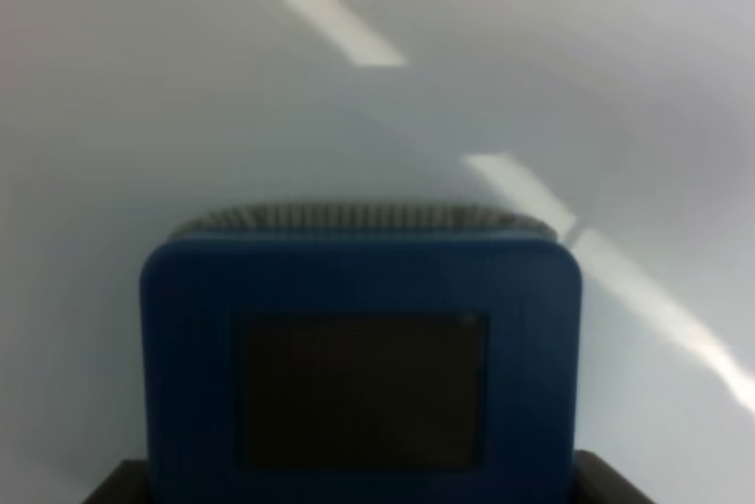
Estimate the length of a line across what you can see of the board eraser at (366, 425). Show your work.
True size ≈ 5.4 cm
Edges: (149, 425), (573, 425)
Size in pixels = 573 - 149 = 424 px
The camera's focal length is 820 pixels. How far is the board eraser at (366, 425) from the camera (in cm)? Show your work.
Distance = focal length * true size / size in pixels = 820 * 5.4 / 424 = 10.4 cm
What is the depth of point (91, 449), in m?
0.13
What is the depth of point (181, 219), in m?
0.12
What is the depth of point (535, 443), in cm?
10.5
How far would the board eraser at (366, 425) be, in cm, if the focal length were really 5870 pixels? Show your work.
Distance = focal length * true size / size in pixels = 5870 * 5.4 / 424 = 74.8 cm
